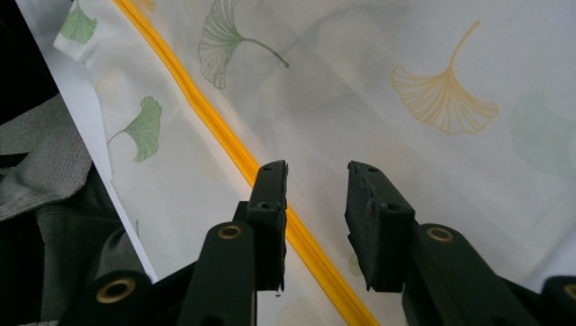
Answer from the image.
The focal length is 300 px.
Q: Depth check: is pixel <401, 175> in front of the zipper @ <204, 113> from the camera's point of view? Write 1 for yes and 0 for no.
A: 1
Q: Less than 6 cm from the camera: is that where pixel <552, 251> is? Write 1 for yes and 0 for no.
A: 0
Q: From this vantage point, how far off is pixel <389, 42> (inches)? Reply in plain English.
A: The z-distance from the camera to pixel <389, 42> is 7.0 in.
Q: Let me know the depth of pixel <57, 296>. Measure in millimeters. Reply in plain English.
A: Pixel <57, 296> appears at a camera distance of 300 mm.
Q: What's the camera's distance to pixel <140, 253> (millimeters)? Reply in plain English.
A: The camera is separated from pixel <140, 253> by 195 mm.
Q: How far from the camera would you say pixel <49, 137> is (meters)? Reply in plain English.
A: Pixel <49, 137> lies at roughly 0.441 m from the camera.
